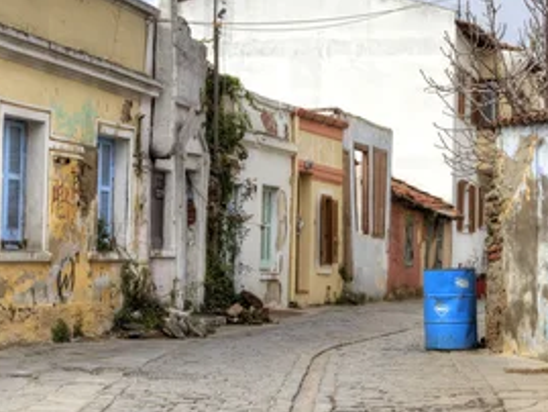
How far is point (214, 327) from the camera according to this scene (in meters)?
18.8

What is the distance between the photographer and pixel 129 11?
17855mm

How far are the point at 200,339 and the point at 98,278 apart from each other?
1.65 meters

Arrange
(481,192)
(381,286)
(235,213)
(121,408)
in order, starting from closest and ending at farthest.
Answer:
(121,408) < (235,213) < (381,286) < (481,192)

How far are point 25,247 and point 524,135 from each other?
6218 millimetres

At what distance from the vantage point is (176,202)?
1926 cm

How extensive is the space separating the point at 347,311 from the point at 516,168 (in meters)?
11.4

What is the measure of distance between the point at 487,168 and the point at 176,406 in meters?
8.10

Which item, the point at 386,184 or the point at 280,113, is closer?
the point at 280,113

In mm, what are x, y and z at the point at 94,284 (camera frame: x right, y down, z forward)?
(-2416, 1058, 16712)

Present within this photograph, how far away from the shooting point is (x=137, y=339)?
55.6ft

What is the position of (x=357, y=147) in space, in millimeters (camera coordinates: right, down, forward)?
(2063, -1433, 30450)

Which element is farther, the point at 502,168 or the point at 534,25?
the point at 534,25

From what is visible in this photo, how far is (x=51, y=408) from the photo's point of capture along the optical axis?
9992 millimetres

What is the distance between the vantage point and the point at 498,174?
49.8ft

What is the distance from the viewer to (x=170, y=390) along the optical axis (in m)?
11.2

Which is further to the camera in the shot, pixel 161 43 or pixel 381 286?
pixel 381 286

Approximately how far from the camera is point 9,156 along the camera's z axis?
14.8 m

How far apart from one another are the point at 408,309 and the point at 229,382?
1637cm

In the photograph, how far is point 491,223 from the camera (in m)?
15.2

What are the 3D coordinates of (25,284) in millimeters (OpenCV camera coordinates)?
(-2976, 940, 14865)

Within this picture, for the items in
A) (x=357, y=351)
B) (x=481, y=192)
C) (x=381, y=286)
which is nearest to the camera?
(x=357, y=351)

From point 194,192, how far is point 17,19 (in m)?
6.15
